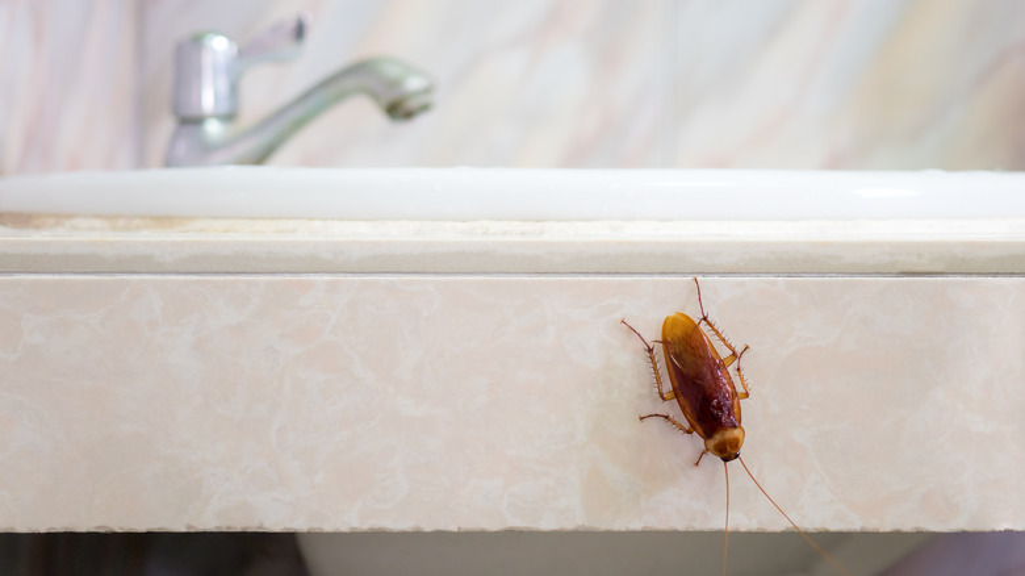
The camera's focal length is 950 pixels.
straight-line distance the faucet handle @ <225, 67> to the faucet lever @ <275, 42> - 1 in.
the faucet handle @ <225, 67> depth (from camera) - 18 in.
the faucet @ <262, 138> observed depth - 18 in.
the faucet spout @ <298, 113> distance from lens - 17 in.
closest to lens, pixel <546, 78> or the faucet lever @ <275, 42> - The faucet lever @ <275, 42>.
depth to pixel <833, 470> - 12 in.
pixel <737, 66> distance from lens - 21 in.
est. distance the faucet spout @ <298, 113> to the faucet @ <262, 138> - 1 in.
